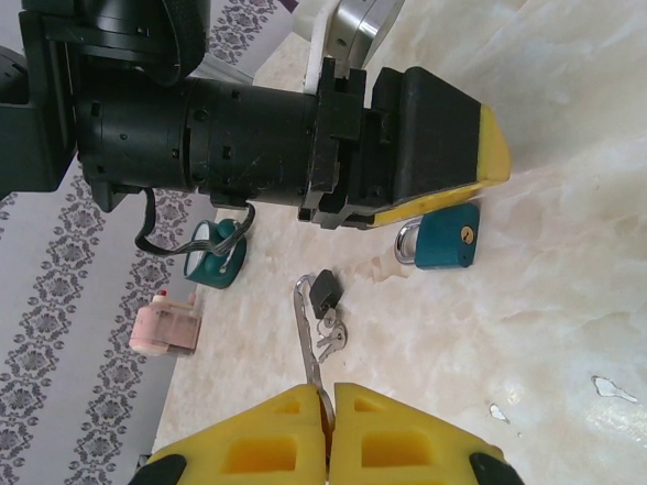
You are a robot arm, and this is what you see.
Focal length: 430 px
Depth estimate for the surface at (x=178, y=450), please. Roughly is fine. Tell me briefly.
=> Around 65 mm.
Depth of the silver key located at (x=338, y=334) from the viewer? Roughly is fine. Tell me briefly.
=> 331 mm, roughly.
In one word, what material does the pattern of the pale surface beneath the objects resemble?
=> Marble
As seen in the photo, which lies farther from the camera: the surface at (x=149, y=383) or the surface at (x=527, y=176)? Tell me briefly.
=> The surface at (x=149, y=383) is more distant.
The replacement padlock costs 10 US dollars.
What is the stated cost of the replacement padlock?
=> 10 US dollars
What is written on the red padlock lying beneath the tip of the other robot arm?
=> The padlock is teal, not red.
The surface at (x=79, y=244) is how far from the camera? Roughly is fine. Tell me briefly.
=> I'd estimate 726 mm.
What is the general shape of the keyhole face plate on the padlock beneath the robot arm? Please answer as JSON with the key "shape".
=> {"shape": "round"}
